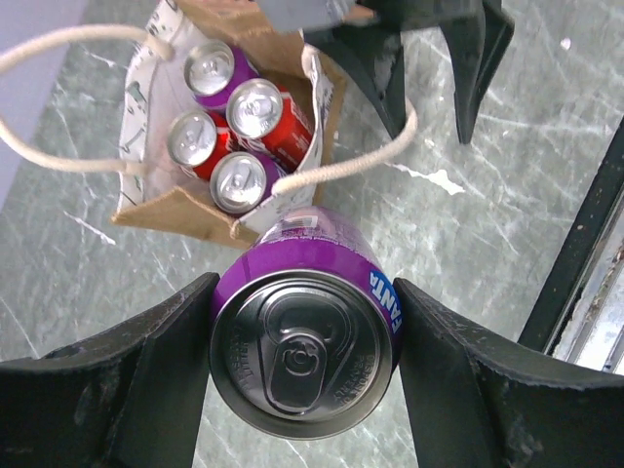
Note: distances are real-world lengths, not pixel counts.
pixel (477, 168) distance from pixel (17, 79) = 61.5cm
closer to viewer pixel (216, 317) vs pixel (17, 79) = pixel (216, 317)
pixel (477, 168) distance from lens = 38.7cm
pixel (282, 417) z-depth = 11.8cm
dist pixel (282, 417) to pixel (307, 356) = 2.4cm
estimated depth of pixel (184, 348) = 10.4cm
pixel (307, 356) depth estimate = 11.1cm
